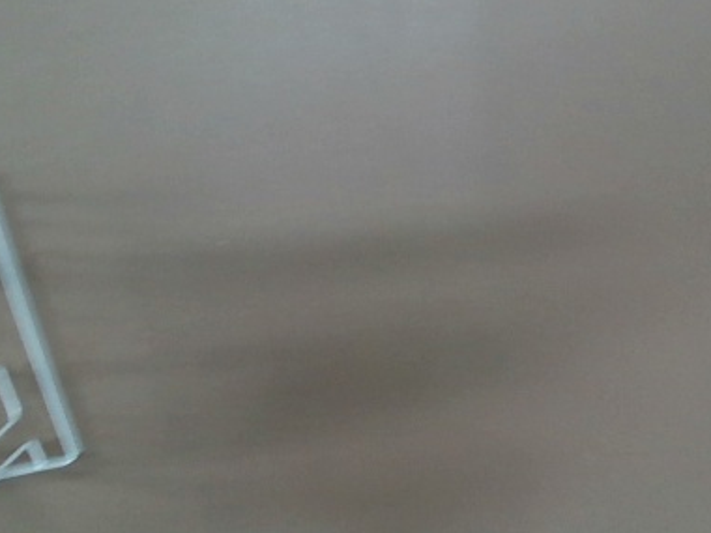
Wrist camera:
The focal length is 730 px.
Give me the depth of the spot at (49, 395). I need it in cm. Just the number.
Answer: 57.5
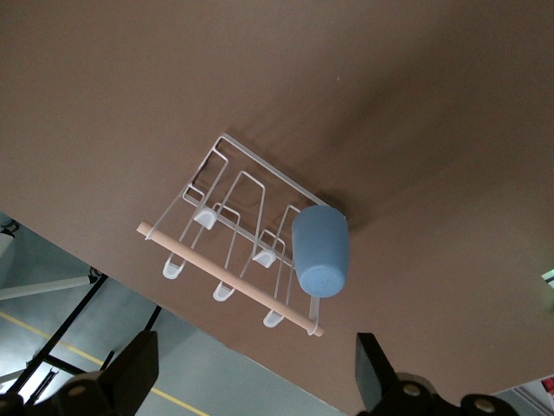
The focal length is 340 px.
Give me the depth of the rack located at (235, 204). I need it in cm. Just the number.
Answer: 53.0
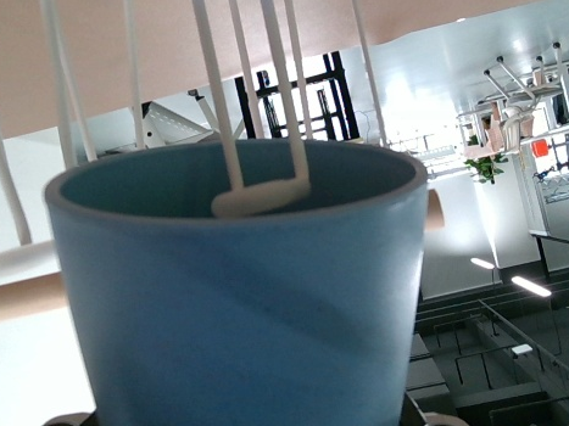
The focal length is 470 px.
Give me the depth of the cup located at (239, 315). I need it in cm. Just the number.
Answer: 7.6
